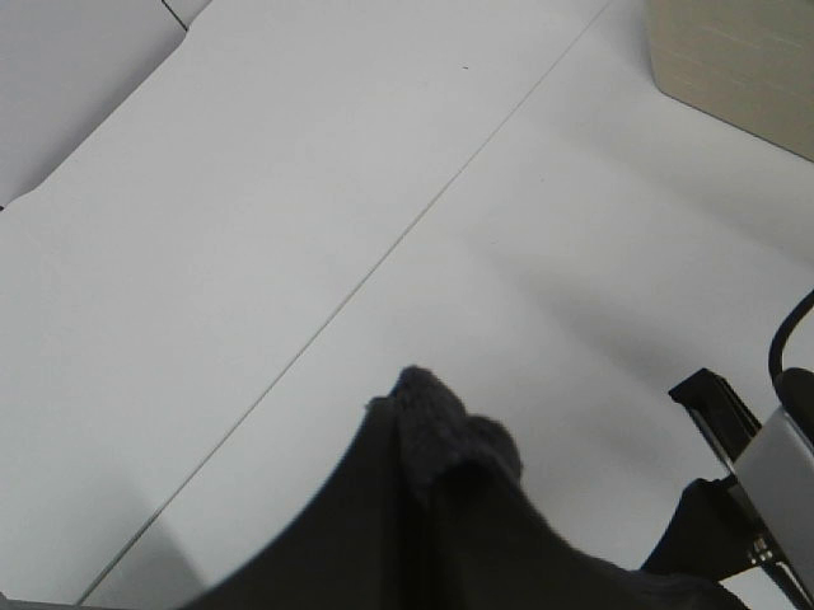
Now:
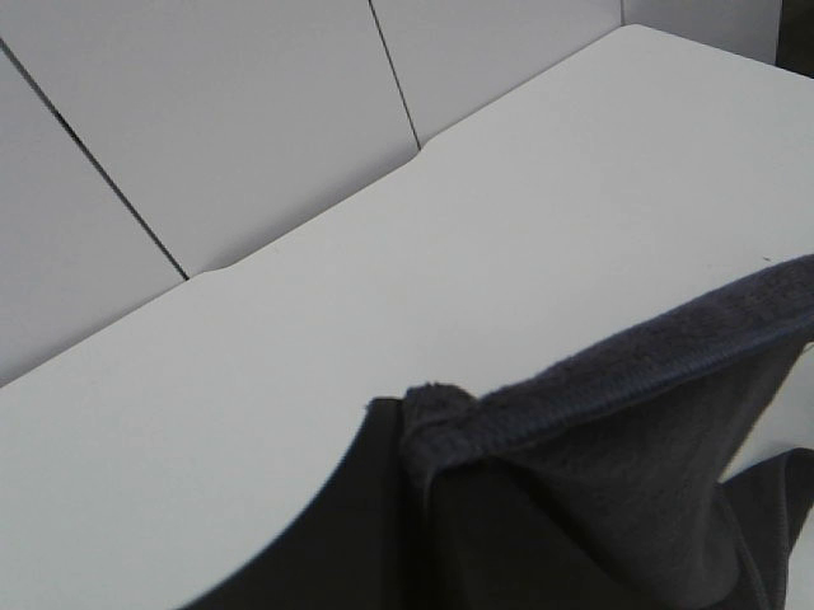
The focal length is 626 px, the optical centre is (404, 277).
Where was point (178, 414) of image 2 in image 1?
[25, 326]
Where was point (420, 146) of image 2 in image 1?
[186, 28]
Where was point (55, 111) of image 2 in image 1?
out of view
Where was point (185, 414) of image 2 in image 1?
[31, 325]
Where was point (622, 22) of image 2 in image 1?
out of view
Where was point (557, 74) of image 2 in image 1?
out of view
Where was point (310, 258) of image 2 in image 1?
[108, 161]
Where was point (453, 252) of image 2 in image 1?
[230, 122]
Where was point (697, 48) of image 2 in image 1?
out of view
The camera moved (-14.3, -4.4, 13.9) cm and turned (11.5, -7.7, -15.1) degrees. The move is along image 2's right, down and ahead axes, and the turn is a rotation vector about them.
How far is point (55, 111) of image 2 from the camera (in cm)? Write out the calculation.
Same point in image 1: out of view, so can't triangulate
Depth by eye ≈ 70.0 cm
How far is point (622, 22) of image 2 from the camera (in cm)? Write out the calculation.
Same point in image 1: out of view, so can't triangulate
Depth by eye ≈ 103.7 cm
